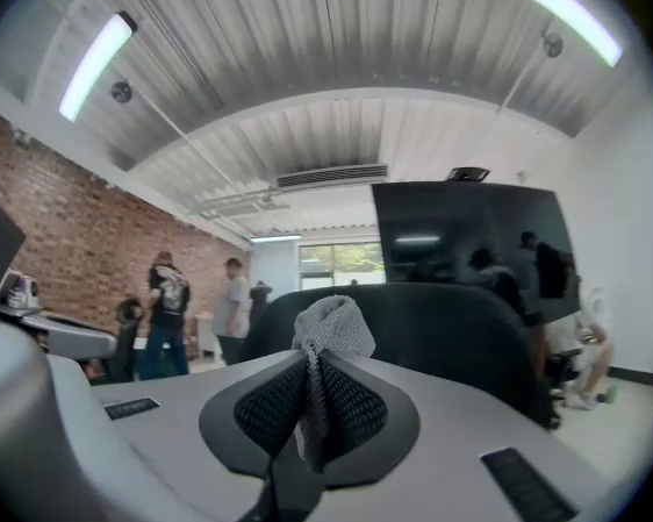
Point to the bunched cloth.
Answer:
[327,323]

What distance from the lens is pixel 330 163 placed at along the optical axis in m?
2.827

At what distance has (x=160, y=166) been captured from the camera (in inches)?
85.65

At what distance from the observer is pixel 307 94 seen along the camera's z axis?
55.61 inches

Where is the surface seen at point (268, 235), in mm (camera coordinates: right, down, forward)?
(-1758, -785, 5157)

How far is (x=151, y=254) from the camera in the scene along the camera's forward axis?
8.122ft

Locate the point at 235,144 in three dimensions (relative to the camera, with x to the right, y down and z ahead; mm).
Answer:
(-1368, -1782, 2169)

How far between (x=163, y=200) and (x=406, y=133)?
4.691 metres

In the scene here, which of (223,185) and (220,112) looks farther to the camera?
(223,185)

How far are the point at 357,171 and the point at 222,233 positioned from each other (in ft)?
12.711

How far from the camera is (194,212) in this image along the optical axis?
340.2cm

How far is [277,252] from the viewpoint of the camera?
550.3 cm

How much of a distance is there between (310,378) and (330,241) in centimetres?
527.5

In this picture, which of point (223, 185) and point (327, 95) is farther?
point (223, 185)

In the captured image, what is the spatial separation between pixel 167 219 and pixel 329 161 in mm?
3527

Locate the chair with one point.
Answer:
(443,336)

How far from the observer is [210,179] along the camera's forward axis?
2850 millimetres

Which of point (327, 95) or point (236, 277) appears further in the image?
point (236, 277)

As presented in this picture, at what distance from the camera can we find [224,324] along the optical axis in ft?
6.863
